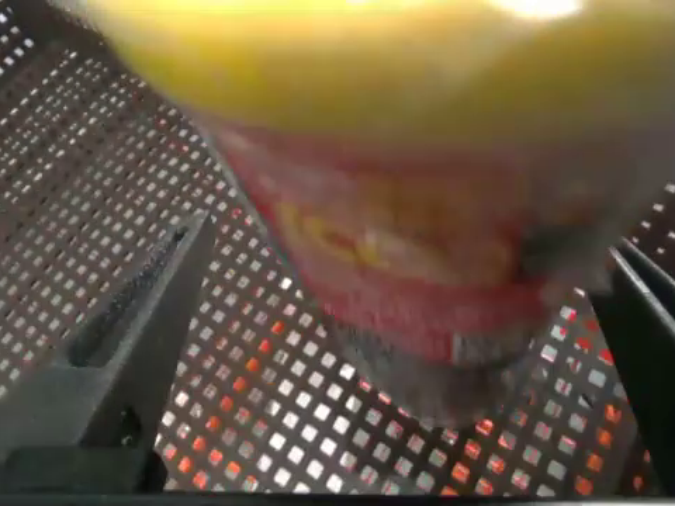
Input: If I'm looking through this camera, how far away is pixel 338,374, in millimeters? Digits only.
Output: 231
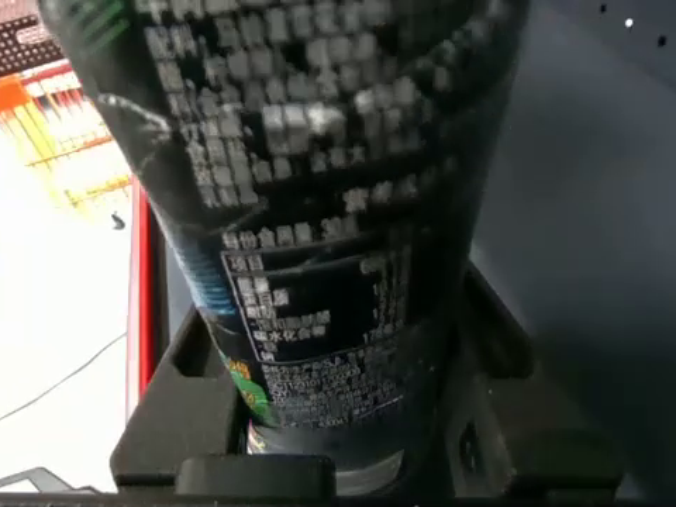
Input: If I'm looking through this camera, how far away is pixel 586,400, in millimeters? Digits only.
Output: 174
